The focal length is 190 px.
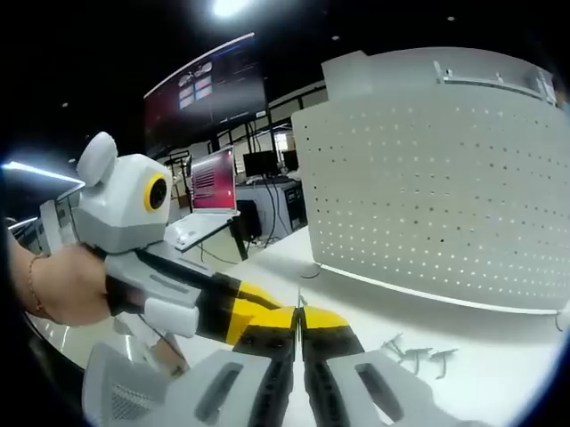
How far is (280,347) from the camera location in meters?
0.062

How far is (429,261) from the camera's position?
266mm

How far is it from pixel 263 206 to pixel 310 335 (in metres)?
2.502

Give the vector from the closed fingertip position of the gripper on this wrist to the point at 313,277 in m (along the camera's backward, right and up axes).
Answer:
(-0.305, 0.028, -0.087)

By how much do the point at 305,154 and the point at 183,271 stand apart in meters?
0.332

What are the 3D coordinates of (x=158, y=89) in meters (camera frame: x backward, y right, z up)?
(-0.505, -0.601, 0.566)

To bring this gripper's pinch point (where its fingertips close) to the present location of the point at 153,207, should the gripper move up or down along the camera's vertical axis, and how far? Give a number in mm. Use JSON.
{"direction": "up", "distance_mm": 63}

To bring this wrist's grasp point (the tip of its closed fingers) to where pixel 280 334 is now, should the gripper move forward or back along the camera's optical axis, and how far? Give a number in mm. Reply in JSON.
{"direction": "back", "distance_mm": 56}

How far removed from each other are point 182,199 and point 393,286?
4824mm

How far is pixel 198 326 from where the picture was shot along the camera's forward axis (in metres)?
0.088

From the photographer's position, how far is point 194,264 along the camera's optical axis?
0.437 ft

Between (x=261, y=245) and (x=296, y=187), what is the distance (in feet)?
2.909

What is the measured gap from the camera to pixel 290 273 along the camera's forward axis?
467 mm

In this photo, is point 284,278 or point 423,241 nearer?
point 423,241

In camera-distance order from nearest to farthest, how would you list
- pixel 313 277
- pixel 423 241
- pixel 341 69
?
pixel 423 241, pixel 313 277, pixel 341 69

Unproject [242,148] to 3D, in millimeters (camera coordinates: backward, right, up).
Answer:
(-5162, -1596, 2096)

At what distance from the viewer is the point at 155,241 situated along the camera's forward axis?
0.121 m

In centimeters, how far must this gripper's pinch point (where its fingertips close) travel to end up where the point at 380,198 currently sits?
23.7

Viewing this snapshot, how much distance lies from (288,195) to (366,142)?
207.7 centimetres

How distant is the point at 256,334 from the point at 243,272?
1.504 feet

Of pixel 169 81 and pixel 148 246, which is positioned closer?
pixel 148 246

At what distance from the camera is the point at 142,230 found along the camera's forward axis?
97mm

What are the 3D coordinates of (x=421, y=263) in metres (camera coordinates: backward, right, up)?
(-0.278, 0.226, -0.082)

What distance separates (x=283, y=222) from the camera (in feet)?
8.099

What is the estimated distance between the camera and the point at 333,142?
325 mm

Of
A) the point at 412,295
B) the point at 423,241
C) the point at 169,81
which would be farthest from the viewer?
the point at 169,81

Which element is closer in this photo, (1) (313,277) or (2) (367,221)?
(2) (367,221)
